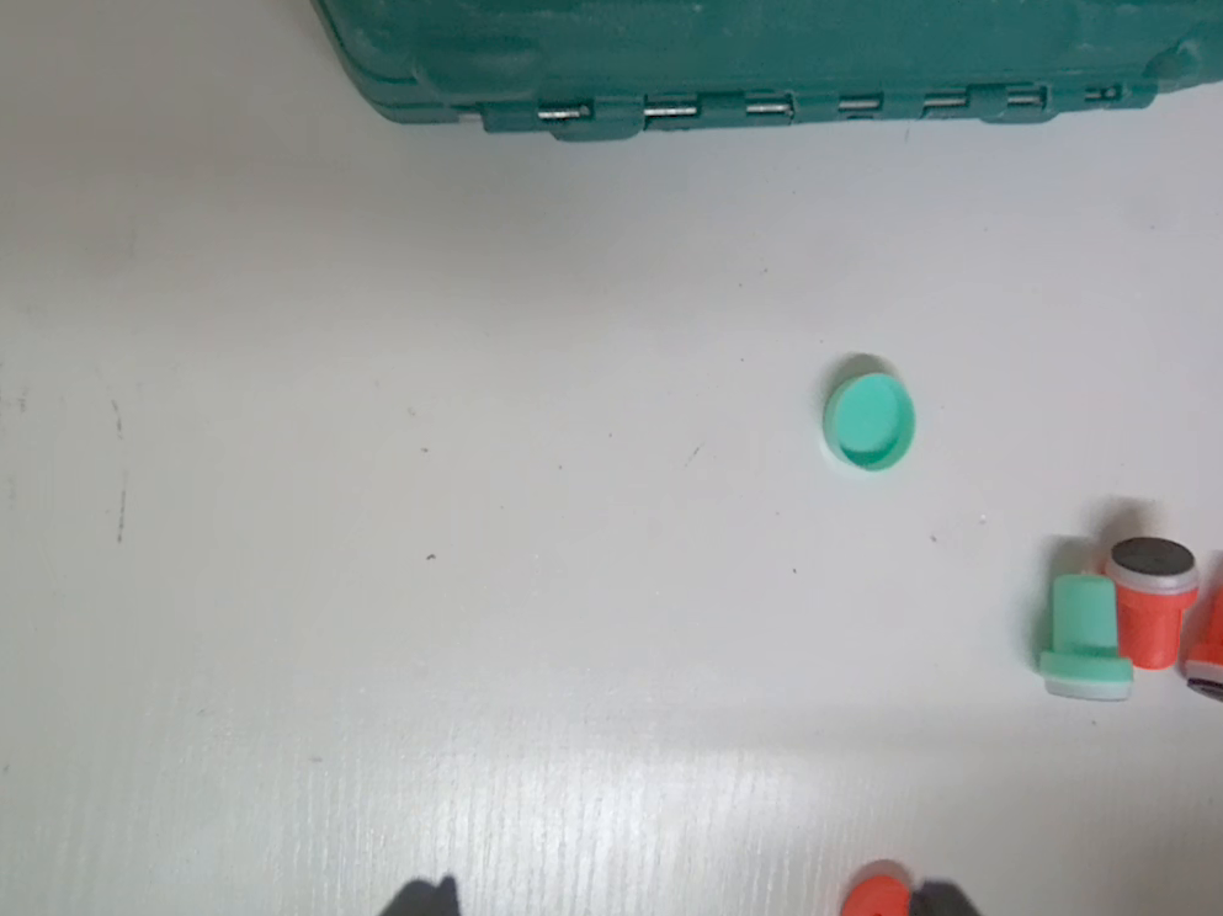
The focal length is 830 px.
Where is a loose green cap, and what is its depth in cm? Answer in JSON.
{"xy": [870, 421], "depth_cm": 24.1}
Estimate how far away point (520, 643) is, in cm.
22.1
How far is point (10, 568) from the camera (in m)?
0.186
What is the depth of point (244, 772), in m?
0.204
